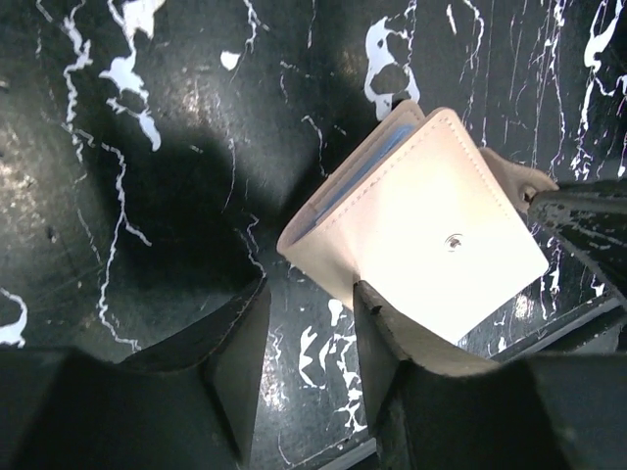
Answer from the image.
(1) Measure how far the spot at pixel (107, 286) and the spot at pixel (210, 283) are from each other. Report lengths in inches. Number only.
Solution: 1.3
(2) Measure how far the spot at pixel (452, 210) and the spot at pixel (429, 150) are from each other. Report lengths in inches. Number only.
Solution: 1.1
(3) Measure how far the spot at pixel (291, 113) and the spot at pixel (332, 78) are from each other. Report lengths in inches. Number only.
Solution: 0.8
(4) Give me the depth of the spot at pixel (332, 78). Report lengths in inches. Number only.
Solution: 5.3
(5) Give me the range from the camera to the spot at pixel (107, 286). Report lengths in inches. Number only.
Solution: 4.9
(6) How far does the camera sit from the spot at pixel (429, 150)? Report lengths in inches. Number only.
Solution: 5.1
